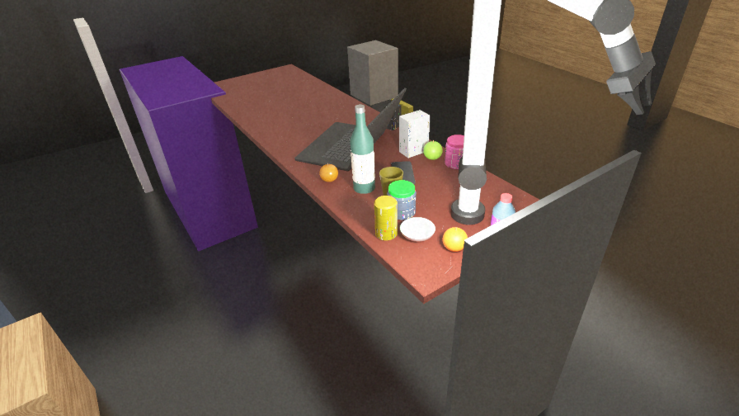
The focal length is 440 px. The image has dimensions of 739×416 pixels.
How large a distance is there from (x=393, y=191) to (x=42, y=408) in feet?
4.280

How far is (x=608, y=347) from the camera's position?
201.9 cm

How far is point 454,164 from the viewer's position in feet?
5.237

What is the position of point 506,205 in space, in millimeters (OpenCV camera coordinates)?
(373, -6, 1198)

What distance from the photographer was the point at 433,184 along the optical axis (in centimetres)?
153.7

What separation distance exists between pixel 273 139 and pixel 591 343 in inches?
67.63

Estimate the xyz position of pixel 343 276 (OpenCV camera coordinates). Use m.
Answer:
(-0.145, 0.386, 2.457)

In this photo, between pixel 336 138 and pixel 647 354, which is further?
pixel 647 354

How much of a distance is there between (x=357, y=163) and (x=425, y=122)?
1.208ft

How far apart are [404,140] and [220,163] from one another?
4.188 feet

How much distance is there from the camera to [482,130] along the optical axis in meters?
1.184

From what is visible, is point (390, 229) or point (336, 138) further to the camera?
point (336, 138)

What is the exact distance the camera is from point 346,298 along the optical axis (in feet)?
7.630

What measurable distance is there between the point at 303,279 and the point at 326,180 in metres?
1.051

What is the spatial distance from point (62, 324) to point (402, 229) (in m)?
2.000

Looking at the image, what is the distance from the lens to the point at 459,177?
1258mm

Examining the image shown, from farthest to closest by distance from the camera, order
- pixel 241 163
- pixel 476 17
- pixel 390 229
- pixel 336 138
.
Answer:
pixel 241 163, pixel 336 138, pixel 390 229, pixel 476 17

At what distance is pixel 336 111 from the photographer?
2081mm

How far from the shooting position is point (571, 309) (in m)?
1.387

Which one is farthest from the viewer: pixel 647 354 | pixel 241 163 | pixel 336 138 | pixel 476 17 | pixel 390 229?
pixel 241 163

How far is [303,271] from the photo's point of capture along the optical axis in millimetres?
2507

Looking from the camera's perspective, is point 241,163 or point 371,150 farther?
point 241,163

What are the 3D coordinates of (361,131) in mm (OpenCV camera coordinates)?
(-25, -242, 1390)
